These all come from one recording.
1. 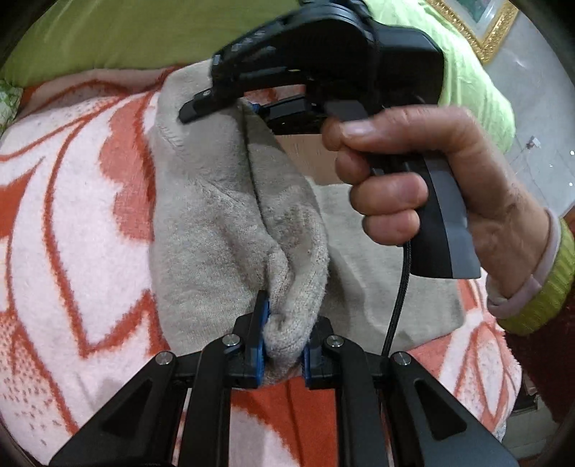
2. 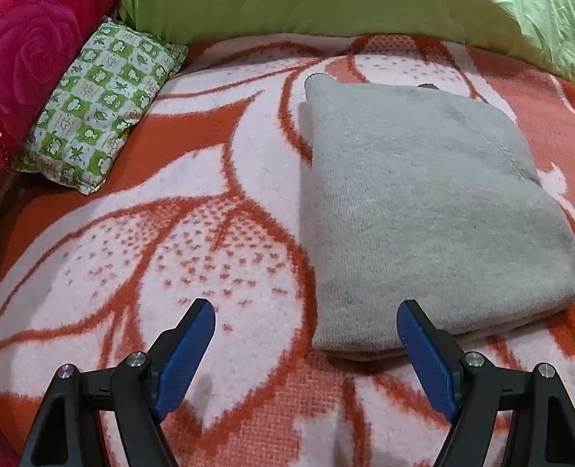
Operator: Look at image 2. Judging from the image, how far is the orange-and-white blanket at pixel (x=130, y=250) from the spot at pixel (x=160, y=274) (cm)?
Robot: 5.5 cm
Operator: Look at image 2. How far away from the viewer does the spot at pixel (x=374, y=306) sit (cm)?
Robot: 14.9 cm
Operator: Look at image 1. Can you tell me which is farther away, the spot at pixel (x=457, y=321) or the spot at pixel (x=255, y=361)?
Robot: the spot at pixel (x=457, y=321)
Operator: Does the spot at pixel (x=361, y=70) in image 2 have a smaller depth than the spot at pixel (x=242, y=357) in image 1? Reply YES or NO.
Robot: NO
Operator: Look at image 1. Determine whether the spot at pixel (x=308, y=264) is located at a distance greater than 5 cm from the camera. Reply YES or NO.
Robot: YES
